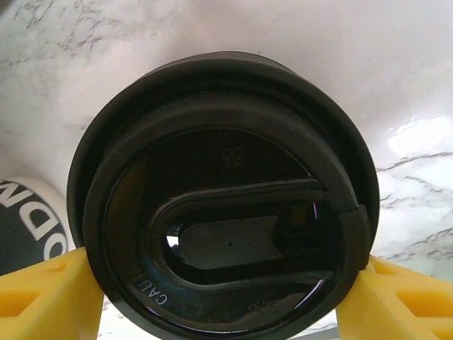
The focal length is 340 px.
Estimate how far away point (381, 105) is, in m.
0.139
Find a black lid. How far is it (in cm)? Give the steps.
Position in the image: (226, 223)
Edges: (95, 275), (355, 129)
Size in pixels = √((355 − 95)² + (275 − 129)²) = 298 px
Actual size ≈ 7.6 cm
Depth = focal length × actual size ÷ size in pixels = 340 × 7.6 ÷ 298 = 8.7 cm
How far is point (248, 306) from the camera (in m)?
0.087
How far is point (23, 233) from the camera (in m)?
0.160
